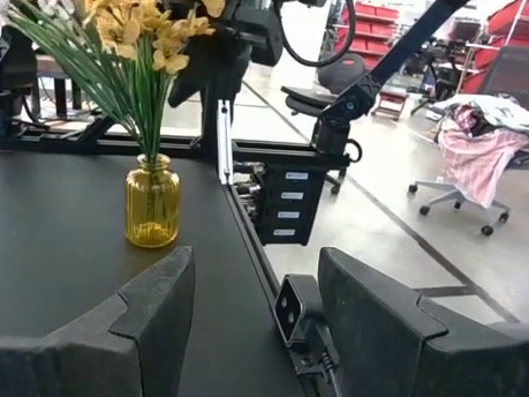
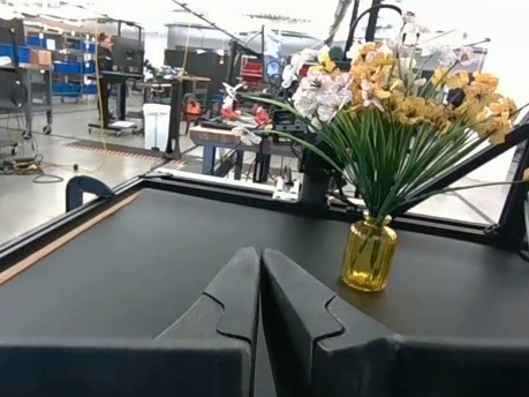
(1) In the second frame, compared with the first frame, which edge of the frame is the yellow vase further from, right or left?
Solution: left
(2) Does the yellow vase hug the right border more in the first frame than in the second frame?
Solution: no
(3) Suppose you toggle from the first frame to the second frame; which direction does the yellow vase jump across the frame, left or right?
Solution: right
